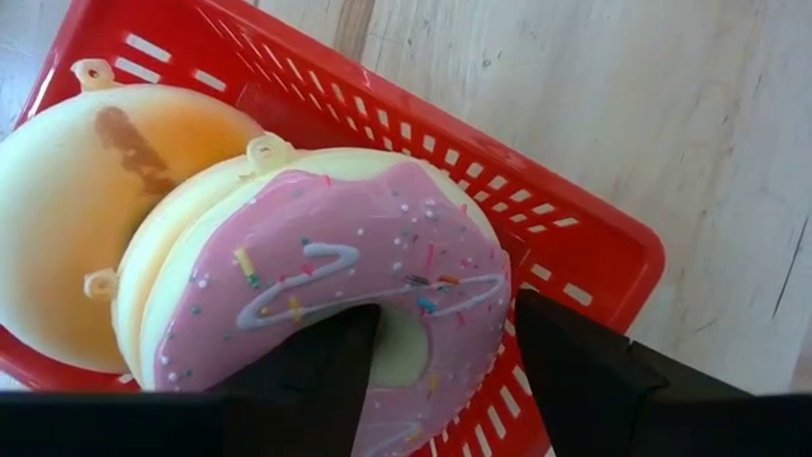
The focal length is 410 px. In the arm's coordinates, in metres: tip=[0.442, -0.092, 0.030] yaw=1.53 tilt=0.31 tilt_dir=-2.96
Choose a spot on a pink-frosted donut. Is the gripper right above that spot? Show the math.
Pink-frosted donut: at (317, 265)
Going straight down, the gripper lands at: (447, 303)
Error right in the picture ≈ -0.024 m
Error up in the picture ≈ 0.014 m
Picture right, in the arm's axes = (cos(yaw), sin(yaw)) = (cos(1.53), sin(1.53)) = (0.041, 0.999)
Picture up, in the arm's axes = (-sin(yaw), cos(yaw)) = (-0.999, 0.041)
Move = error right · picture right + error up · picture up = -0.024 · (0.041, 0.999) + 0.014 · (-0.999, 0.041) = (-0.015, -0.023) m
Goal = tip + move = (0.442, -0.092) + (-0.015, -0.023) = (0.427, -0.115) m
Distance to move = √((-0.015)² + (-0.023)²) = 0.027 m
Lined up (within 0.02 m)? 0.027 ≥ 0.02, so no
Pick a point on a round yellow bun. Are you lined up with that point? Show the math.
Round yellow bun: at (88, 217)
Going straight down, the gripper lands at: (447, 303)
Error right in the picture ≈ -0.081 m
Error up in the picture ≈ 0.023 m
Picture right, in the arm's axes = (cos(yaw), sin(yaw)) = (cos(1.53), sin(1.53)) = (0.041, 0.999)
Picture up, in the arm's axes = (-sin(yaw), cos(yaw)) = (-0.999, 0.041)
Move = error right · picture right + error up · picture up = -0.081 · (0.041, 0.999) + 0.023 · (-0.999, 0.041) = (-0.026, -0.080) m
Goal = tip + move = (0.442, -0.092) + (-0.026, -0.080) = (0.416, -0.172) m
Distance to move = √((-0.026)² + (-0.080)²) = 0.084 m
Lined up (within 0.02 m)? 0.084 ≥ 0.02, so no
